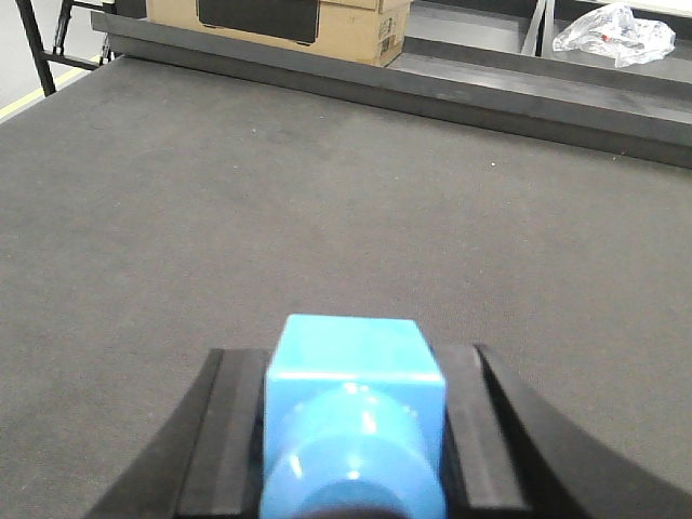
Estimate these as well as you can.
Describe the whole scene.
A bright light-blue block with a rounded front sits between dark gripper fingers at the bottom of the view. Beyond it is a wide, mostly empty dark grey-brown surface. At the far edge there are a cardboard box, a crumpled clear plastic bag and some dark framing.
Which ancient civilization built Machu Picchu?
The Inca
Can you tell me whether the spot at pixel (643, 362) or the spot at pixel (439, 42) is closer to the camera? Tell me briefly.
The spot at pixel (643, 362) is nearer.
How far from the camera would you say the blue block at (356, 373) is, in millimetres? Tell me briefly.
About 93 mm from the camera.
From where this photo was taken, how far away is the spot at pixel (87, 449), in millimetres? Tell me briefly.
I'd estimate 458 mm.
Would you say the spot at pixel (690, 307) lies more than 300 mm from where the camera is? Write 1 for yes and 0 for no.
1
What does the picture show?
A gripper with a light-blue block between its fingers, over a dark, mostly bare surface with a cardboard box and a clear plastic bag in the background.
